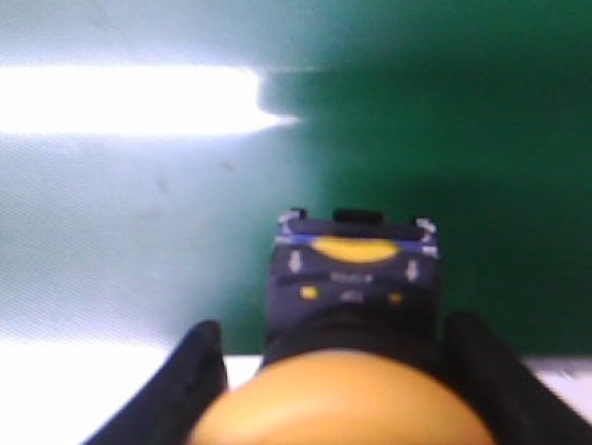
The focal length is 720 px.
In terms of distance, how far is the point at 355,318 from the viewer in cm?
11.4

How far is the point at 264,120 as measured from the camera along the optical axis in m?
0.21

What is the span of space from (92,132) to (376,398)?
5.73 inches

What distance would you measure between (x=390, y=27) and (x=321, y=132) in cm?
3.6

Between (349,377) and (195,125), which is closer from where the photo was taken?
(349,377)

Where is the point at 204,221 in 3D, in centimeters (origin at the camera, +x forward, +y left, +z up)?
(21.1, 2.6, 0.0)

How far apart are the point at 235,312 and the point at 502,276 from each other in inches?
3.07

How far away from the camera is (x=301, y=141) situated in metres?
0.21

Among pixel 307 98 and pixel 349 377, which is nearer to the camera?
pixel 349 377

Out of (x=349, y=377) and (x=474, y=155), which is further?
(x=474, y=155)

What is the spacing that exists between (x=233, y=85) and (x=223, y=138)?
15mm

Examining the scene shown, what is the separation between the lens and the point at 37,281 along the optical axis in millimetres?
216

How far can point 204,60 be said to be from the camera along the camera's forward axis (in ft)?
0.67

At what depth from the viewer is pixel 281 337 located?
0.11m

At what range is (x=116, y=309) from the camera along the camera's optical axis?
21.6 centimetres

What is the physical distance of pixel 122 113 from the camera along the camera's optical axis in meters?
0.21

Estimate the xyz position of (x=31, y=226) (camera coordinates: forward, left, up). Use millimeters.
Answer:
(213, 75, -1)

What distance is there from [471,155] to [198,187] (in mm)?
79

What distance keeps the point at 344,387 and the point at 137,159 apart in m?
0.14

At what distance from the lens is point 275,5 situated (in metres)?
0.20

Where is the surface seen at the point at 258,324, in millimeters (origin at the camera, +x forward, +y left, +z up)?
(214, 11, -29)
